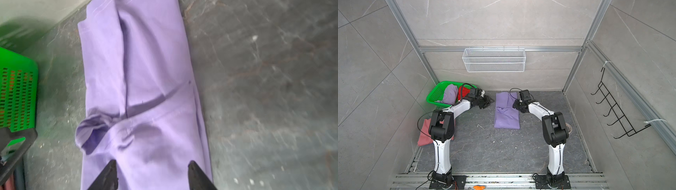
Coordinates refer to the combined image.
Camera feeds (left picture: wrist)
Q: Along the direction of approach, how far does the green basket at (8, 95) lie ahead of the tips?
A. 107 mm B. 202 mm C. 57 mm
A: B
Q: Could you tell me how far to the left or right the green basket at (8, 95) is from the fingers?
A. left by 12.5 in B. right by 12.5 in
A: A
